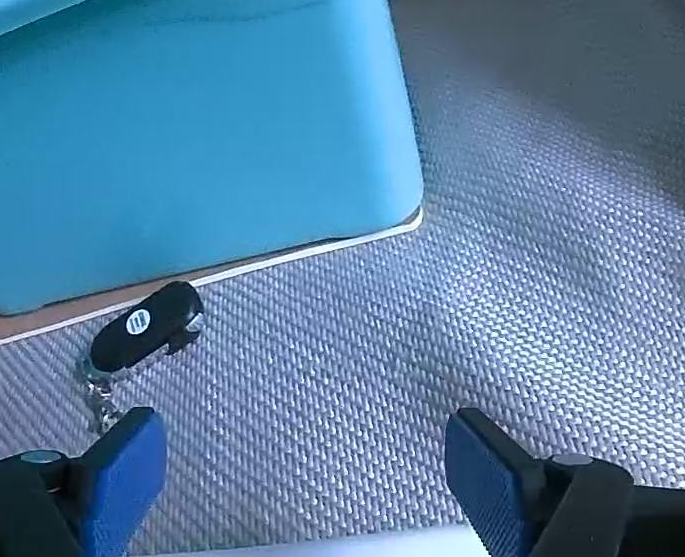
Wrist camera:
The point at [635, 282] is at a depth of 25.0cm.
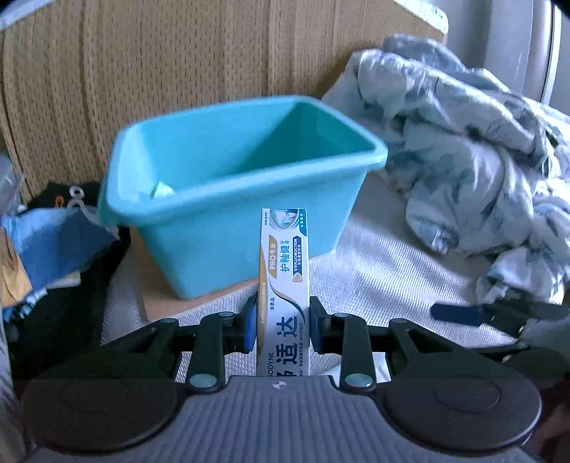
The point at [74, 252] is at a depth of 26.0cm.
